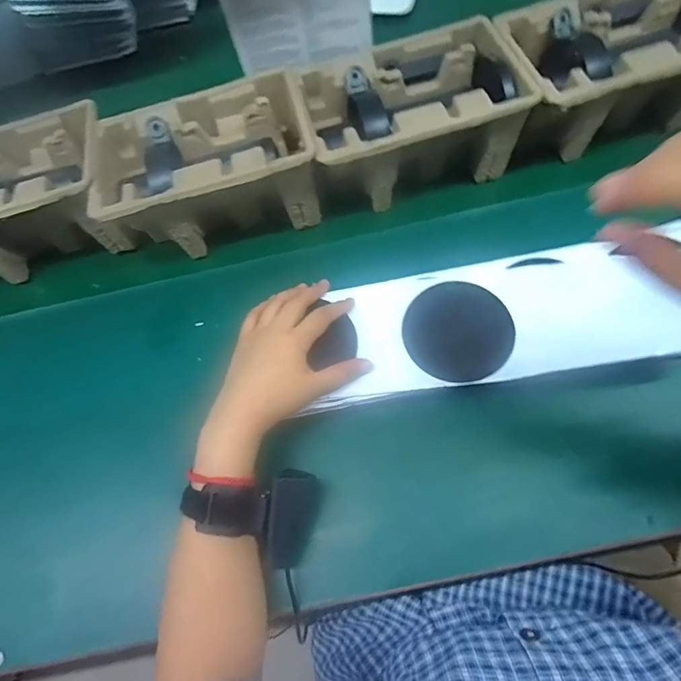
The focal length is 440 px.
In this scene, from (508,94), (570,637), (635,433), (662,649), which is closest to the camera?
(662,649)

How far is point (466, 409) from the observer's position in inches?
17.24

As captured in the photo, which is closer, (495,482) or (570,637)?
(570,637)

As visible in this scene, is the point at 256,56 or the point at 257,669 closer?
the point at 257,669

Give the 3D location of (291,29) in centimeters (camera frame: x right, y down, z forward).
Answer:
(-5.1, -32.8, 46.0)

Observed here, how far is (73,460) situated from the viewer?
43.0cm

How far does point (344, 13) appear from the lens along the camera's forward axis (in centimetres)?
46.0

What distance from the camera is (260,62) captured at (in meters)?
0.485

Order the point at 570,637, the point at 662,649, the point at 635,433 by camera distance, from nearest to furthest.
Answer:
the point at 662,649
the point at 570,637
the point at 635,433

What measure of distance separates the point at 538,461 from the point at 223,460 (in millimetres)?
291

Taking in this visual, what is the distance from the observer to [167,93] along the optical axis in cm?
80.0

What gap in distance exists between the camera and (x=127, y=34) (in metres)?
0.655

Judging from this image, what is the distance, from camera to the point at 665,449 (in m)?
0.381

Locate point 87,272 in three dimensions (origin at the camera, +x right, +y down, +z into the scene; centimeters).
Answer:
(-30.3, -8.1, 52.2)

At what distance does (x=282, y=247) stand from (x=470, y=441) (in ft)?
0.975

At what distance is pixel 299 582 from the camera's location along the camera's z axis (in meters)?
0.364

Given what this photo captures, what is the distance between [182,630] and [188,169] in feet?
1.283

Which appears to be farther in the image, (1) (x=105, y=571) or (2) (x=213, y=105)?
(2) (x=213, y=105)

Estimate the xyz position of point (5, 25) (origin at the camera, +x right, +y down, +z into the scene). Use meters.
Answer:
(-0.471, -0.443, 0.612)

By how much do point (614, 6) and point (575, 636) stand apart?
610 mm

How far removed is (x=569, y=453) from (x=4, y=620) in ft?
1.721

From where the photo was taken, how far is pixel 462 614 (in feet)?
1.360

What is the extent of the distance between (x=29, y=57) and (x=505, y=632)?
918mm
